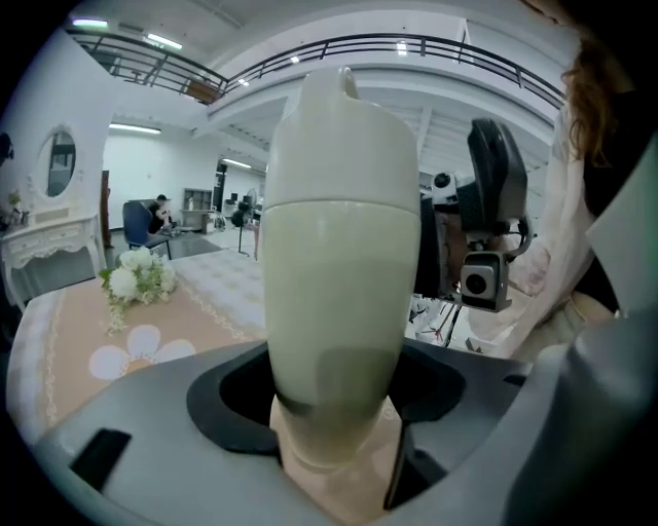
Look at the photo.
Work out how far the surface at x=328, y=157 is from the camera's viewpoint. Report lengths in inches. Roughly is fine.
Approx. 2 in.
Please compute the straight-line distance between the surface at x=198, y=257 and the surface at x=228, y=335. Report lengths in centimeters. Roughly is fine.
Approx. 37 cm.
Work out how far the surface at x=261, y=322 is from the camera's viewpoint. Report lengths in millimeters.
Approx. 263 mm.
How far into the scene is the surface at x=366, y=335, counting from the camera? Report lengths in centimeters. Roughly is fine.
Approx. 6 cm.
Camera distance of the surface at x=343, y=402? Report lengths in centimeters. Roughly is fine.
Approx. 7 cm.
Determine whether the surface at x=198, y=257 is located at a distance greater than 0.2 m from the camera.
Yes.
